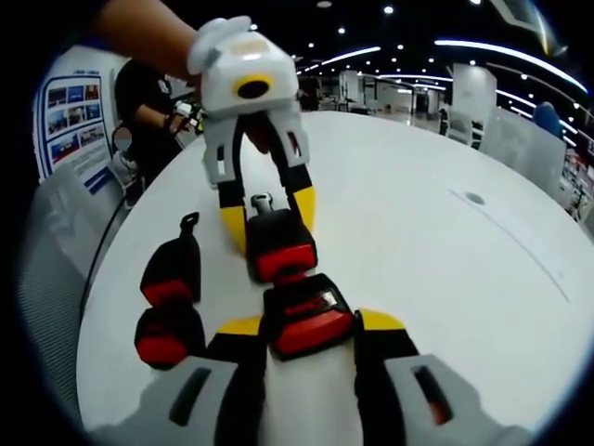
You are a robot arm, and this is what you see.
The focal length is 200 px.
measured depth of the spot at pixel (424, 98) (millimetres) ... 3961
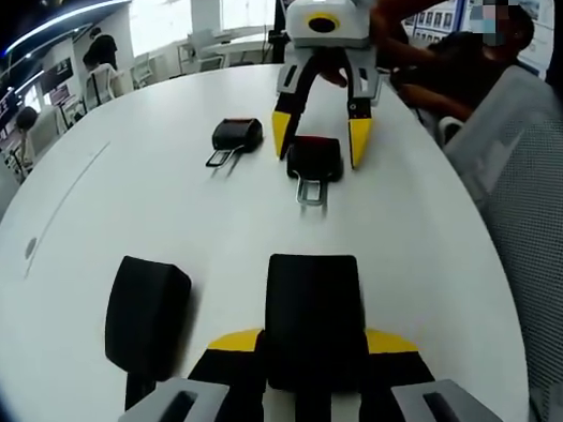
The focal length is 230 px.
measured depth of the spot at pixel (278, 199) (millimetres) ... 196
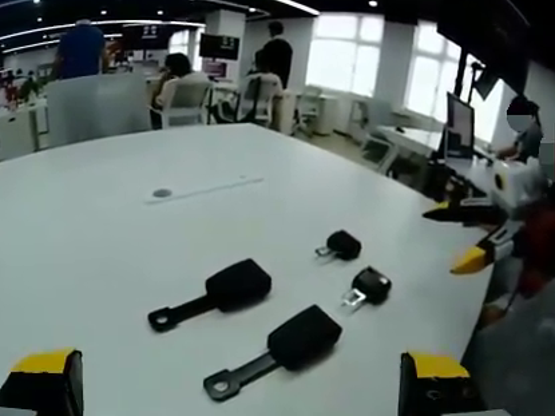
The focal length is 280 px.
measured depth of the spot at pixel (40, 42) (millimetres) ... 3779
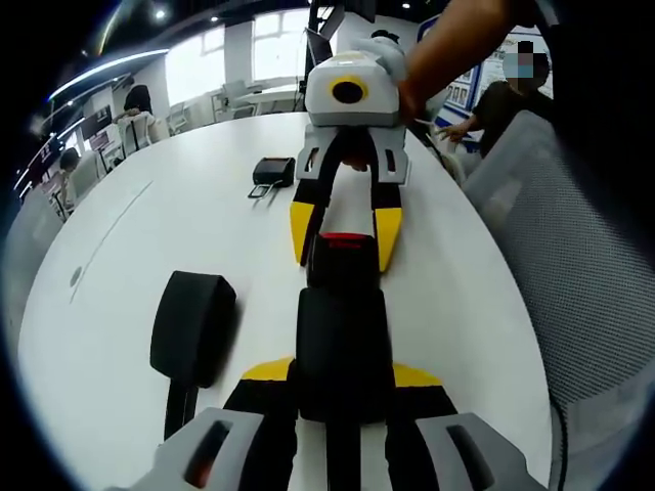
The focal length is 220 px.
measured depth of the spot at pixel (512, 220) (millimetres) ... 206
